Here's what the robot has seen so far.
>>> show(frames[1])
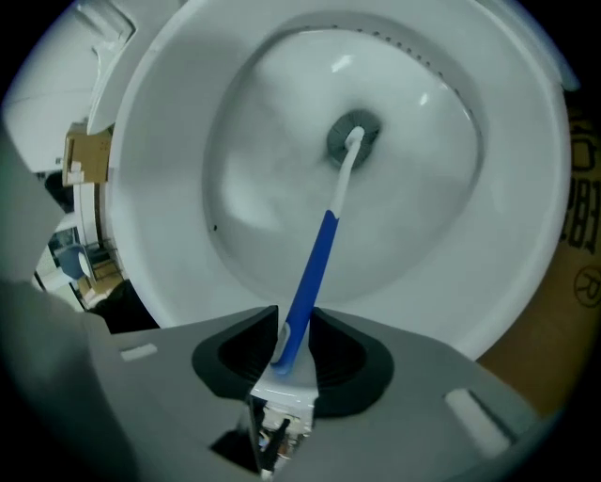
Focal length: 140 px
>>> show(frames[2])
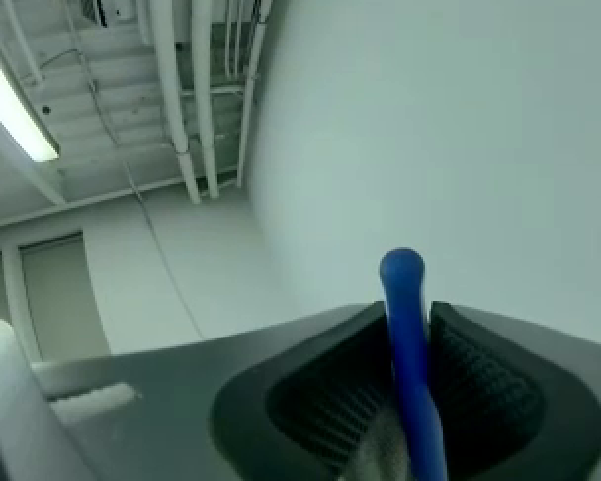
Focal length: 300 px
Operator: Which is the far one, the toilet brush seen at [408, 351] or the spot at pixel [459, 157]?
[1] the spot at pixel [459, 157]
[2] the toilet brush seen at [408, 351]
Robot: 1
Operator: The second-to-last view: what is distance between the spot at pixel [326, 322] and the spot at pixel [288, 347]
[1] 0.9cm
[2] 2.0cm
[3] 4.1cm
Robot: 3
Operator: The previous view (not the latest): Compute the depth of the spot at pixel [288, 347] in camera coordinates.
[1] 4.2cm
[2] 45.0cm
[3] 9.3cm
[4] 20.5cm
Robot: 3
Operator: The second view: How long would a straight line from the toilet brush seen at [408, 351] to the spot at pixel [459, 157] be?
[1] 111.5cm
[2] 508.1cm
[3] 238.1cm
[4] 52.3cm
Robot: 4
